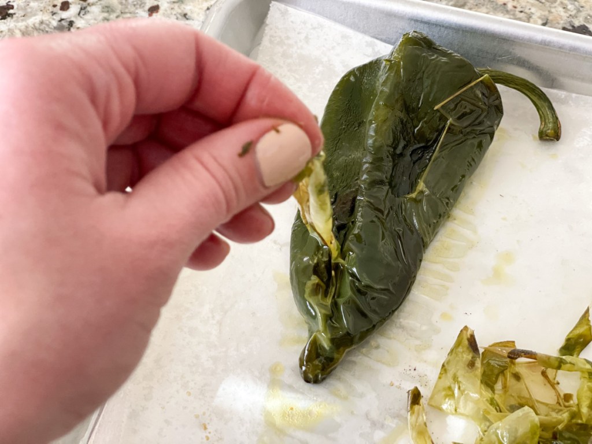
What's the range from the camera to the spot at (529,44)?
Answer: 26.7cm
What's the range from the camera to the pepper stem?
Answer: 26.3cm
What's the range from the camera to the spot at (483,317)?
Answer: 23.5cm
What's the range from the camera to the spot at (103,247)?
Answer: 13.8cm
